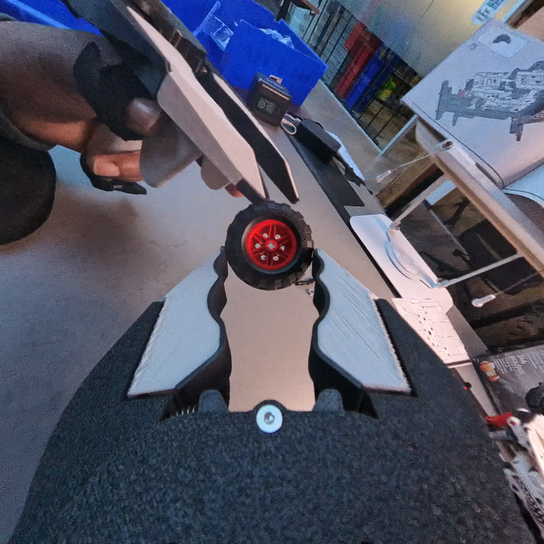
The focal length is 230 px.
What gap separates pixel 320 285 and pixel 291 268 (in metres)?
0.035

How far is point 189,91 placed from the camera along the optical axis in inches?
3.91

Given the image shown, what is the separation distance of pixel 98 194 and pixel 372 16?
533.4cm

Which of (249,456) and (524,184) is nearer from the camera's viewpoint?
(249,456)

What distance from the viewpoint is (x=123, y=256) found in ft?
0.630

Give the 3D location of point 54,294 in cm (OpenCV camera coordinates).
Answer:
(-14.9, 1.5, 15.7)

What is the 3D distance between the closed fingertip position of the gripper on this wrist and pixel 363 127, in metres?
4.794

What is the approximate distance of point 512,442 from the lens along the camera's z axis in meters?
0.223

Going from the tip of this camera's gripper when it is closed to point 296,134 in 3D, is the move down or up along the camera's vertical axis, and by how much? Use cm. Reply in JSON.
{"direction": "up", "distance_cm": 29.2}

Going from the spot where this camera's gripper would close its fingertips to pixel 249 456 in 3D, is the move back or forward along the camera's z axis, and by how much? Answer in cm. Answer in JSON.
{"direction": "back", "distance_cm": 10.7}

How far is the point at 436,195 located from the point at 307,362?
3911 mm

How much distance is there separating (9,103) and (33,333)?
0.137m

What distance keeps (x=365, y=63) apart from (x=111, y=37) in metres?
5.264

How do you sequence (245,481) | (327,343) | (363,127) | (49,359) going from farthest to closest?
(363,127) → (49,359) → (327,343) → (245,481)

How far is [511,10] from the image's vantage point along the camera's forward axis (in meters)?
2.423

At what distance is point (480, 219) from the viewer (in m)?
3.495

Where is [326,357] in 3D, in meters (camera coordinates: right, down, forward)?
(0.017, 0.026, 0.070)

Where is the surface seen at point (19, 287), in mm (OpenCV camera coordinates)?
(-165, 10, 149)

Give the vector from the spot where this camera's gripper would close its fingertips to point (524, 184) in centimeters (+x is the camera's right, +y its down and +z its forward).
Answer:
(29.2, -8.7, 11.2)

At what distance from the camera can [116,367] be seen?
0.067m

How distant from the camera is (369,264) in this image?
0.374 metres

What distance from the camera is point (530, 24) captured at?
0.281 meters

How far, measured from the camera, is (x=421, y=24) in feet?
9.971

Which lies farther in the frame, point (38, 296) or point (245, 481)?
point (38, 296)

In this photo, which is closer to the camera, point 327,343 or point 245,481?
point 245,481

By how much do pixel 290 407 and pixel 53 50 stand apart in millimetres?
273

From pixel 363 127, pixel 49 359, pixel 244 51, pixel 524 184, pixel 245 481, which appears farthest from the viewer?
pixel 363 127
